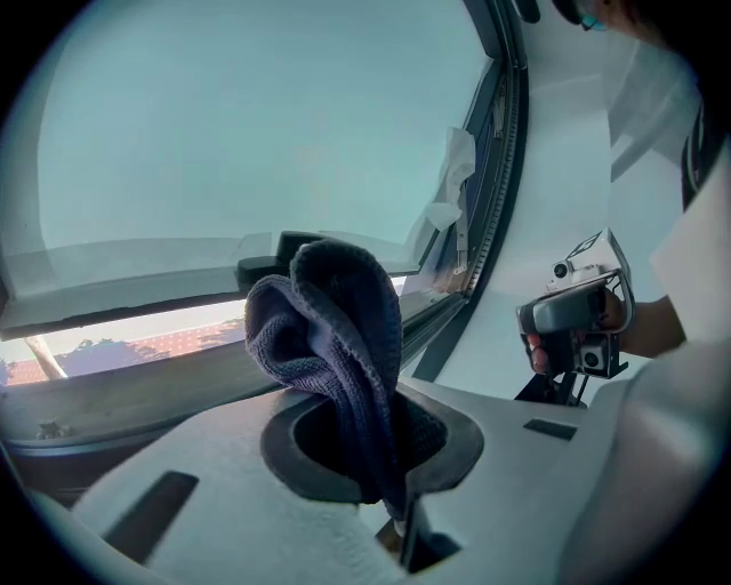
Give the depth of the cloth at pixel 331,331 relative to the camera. 6.7cm
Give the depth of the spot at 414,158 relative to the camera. 29.1cm
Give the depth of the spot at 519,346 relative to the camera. 37.4cm
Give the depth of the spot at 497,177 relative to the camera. 32.0cm
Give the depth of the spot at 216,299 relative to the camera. 15.2cm
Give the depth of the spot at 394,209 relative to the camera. 34.3cm
